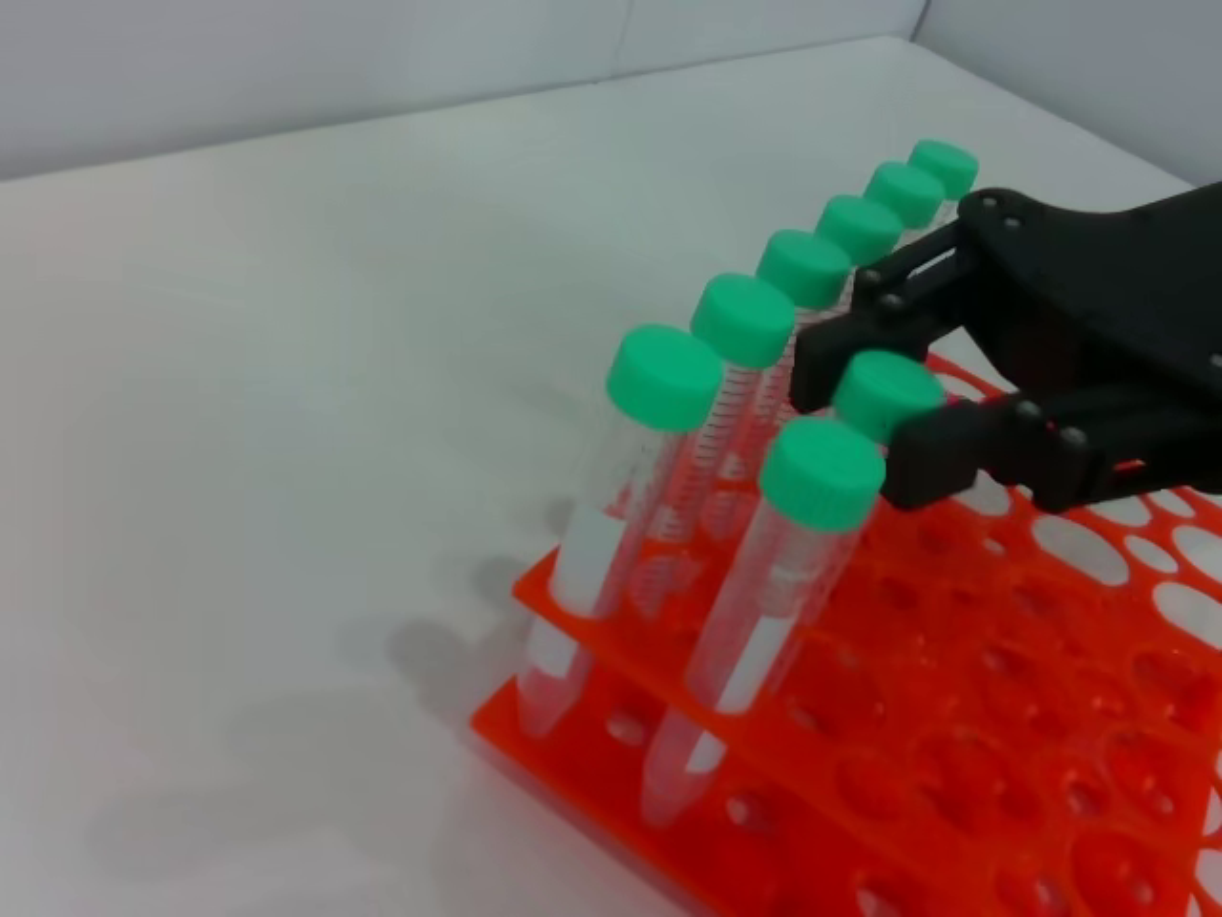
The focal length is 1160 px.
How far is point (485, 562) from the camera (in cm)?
32.5
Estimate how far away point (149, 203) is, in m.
0.418
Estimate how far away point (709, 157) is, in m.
0.605
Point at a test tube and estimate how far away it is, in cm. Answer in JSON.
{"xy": [663, 381], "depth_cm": 21.0}
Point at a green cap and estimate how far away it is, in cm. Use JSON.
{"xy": [825, 472], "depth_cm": 20.2}
